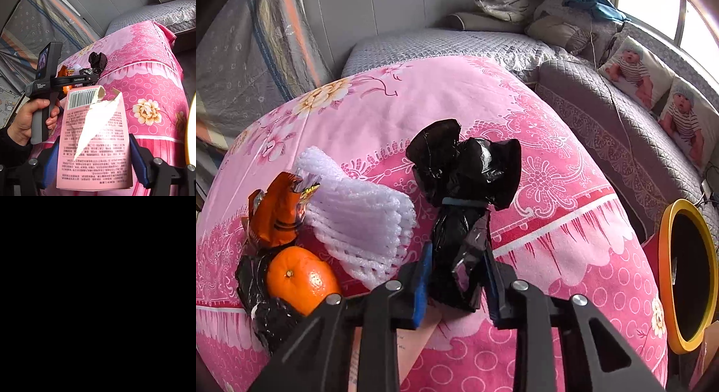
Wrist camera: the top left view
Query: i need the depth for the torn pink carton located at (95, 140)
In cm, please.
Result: 10.2
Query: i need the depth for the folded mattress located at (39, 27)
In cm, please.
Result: 135.3
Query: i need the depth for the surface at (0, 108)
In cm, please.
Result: 196.4
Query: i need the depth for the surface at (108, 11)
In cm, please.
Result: 154.4
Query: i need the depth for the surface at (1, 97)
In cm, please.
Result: 206.2
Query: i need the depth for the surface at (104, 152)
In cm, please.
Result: 9.6
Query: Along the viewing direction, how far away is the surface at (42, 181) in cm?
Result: 5.7
